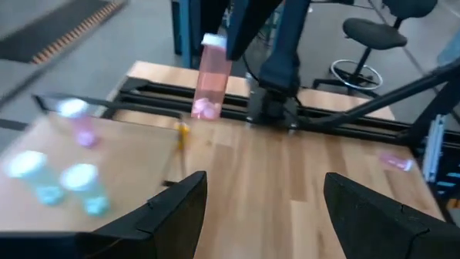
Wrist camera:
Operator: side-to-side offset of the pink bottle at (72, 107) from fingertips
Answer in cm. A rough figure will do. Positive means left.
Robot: +22
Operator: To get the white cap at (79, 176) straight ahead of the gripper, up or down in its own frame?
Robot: down
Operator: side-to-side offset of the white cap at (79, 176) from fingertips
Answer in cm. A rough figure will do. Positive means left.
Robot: +17
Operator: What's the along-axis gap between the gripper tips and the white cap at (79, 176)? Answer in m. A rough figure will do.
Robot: 0.11
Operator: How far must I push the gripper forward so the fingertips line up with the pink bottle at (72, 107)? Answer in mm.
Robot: 187
